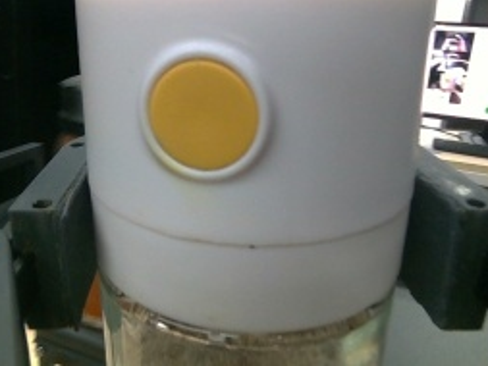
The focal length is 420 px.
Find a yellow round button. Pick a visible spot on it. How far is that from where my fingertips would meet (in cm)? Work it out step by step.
Where the fingertips would meet: at (233, 159), depth ≈ 11.2 cm
Yellow round button: at (203, 114), depth ≈ 5.9 cm
Ahead = object depth − fingertip depth = 5.9 − 11.2 = -5.3 cm
Right of the fingertips ≈ -0.8 cm
Down from the fingertips ≈ -0.9 cm
Distance = √(ahead² + right² + down²) = √((-5.3)² + (-0.8)² + (-0.9)²) = 5.4 cm
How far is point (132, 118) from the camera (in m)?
0.064
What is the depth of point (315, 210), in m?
0.063
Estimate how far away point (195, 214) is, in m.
0.064
